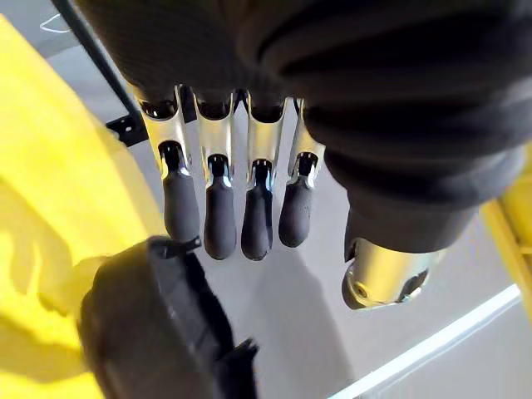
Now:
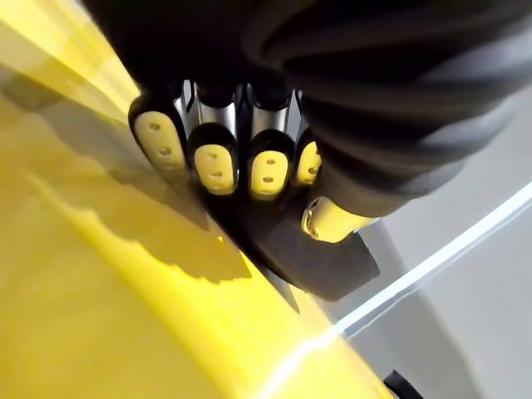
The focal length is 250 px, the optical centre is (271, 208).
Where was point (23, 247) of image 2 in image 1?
out of view
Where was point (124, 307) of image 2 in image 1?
out of view
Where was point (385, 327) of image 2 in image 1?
out of view
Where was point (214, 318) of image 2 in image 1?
out of view
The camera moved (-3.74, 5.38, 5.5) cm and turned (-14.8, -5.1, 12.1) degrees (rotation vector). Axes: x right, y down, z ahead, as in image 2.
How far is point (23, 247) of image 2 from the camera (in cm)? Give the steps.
Match in image 1: out of view, so can't triangulate
Estimated depth ≈ 6.4 cm
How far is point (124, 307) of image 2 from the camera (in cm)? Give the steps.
Match in image 1: out of view, so can't triangulate
Estimated depth ≈ 4.4 cm
